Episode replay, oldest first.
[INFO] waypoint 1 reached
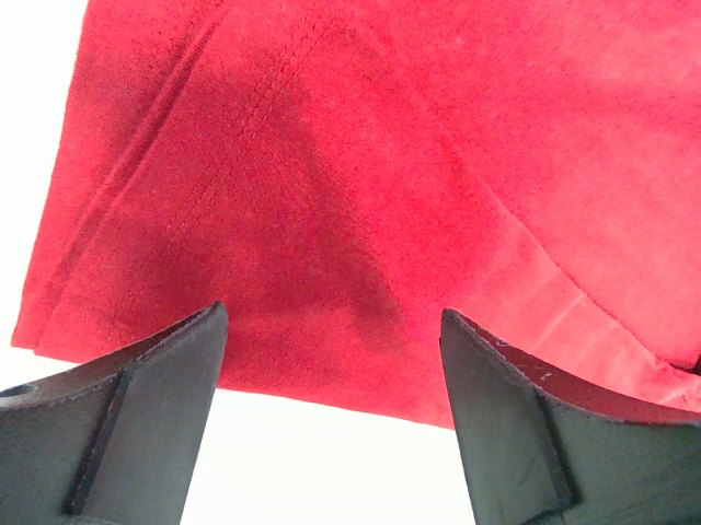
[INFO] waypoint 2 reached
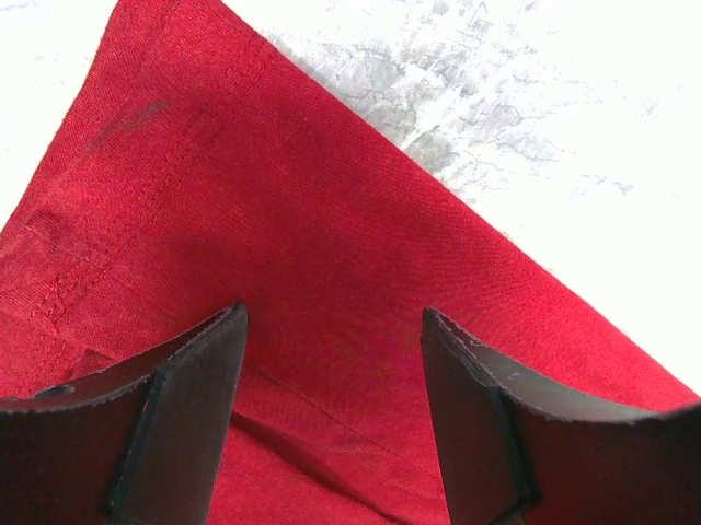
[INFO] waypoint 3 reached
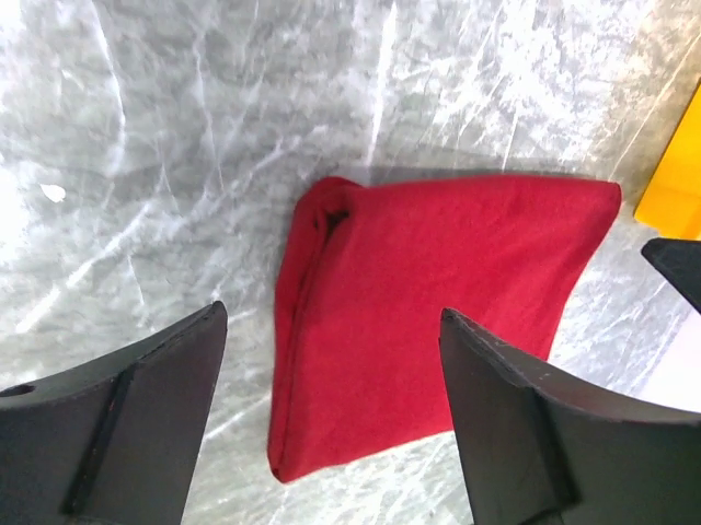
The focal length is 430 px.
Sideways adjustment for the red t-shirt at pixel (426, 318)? right by 5.5 centimeters
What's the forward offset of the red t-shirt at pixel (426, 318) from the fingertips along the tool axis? 7.0 centimeters
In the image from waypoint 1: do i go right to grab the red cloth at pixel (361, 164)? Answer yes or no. yes
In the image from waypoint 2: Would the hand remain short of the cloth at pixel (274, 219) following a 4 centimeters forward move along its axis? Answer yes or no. no
